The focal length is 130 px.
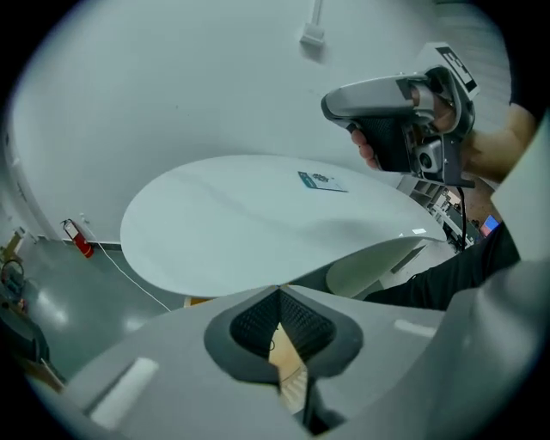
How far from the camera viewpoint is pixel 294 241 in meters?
0.202

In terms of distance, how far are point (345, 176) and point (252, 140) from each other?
1.426 feet

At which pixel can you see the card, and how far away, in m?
[322,181], 0.394 m

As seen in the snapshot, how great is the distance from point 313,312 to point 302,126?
2.173ft

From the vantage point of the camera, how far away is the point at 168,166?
0.498 metres

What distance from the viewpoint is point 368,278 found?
0.622m

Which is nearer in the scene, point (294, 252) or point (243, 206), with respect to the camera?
point (294, 252)

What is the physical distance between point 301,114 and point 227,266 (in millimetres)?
638

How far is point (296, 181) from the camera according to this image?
37.1cm

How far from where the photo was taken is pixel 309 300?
78 millimetres

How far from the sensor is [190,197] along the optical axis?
0.829 feet

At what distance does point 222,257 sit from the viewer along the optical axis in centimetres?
16.4

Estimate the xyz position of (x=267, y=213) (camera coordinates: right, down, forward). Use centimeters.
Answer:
(-1.6, -1.4, 24.5)

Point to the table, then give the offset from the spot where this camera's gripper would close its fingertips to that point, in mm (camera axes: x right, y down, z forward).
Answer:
(258, 214), offset (-41, -66, 130)

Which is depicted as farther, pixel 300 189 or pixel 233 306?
pixel 300 189

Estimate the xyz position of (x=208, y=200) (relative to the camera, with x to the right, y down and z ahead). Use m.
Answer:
(-0.140, -0.042, 0.251)

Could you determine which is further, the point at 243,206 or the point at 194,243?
the point at 243,206

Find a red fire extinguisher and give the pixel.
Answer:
(77,241)

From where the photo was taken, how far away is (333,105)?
83mm

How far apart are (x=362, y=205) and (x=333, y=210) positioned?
0.404 ft
